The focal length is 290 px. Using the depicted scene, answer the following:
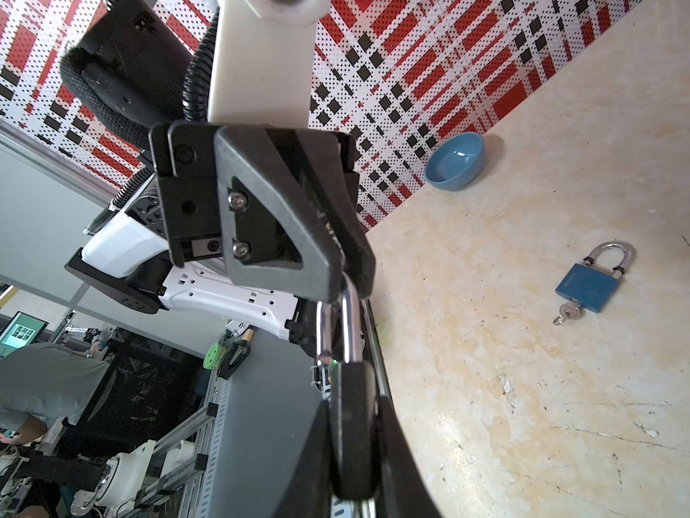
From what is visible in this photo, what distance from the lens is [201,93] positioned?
136 millimetres

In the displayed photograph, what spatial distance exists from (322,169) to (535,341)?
13.74 inches

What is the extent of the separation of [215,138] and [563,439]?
38.1 centimetres

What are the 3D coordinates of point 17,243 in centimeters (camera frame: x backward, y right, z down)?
(-68.1, -76.1, -3.5)

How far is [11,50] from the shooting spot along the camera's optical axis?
0.469 m

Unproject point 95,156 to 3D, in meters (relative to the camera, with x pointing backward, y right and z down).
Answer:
(-0.583, -0.501, -0.192)

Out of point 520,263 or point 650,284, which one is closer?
point 650,284

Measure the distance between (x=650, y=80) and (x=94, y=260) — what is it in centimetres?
77.5

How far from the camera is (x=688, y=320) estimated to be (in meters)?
0.264

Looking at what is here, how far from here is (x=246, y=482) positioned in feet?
1.844

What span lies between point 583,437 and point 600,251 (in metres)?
0.194

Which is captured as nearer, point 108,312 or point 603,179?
point 603,179

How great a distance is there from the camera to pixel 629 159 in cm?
36.6

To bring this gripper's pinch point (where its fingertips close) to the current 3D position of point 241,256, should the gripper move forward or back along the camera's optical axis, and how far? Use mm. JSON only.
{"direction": "forward", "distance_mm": 39}

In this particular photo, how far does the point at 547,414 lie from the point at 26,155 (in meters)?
0.913

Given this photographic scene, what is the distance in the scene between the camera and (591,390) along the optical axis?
0.288m

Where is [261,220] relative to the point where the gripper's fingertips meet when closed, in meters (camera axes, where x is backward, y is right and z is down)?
(-0.034, -0.037, -0.065)

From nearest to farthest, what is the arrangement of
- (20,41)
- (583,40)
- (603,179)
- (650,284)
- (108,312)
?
1. (650,284)
2. (603,179)
3. (20,41)
4. (583,40)
5. (108,312)

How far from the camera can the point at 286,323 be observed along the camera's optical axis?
1.405ft

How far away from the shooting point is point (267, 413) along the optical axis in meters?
0.620

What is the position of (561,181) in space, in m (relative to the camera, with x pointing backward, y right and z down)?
(-0.416, 0.316, -0.106)

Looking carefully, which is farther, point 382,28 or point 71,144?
point 71,144

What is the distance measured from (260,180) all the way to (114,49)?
0.414 ft

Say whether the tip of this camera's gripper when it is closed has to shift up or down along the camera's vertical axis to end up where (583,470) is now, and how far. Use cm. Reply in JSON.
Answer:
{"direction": "down", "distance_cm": 13.3}

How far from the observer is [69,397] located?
180.6cm

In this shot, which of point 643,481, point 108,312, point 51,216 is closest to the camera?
point 643,481

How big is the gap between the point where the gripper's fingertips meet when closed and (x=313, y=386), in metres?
0.503
